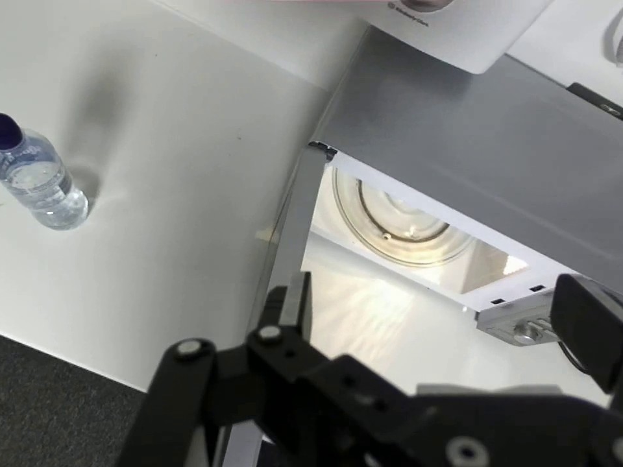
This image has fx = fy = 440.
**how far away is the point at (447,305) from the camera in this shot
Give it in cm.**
72.1

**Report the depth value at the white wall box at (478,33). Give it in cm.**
47.5

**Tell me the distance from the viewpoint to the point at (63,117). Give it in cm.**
68.6

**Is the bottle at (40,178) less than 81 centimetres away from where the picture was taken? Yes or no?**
Yes.

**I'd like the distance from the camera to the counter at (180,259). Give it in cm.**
65.6

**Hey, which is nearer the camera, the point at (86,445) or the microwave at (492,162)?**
microwave at (492,162)

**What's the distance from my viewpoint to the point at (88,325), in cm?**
60.3

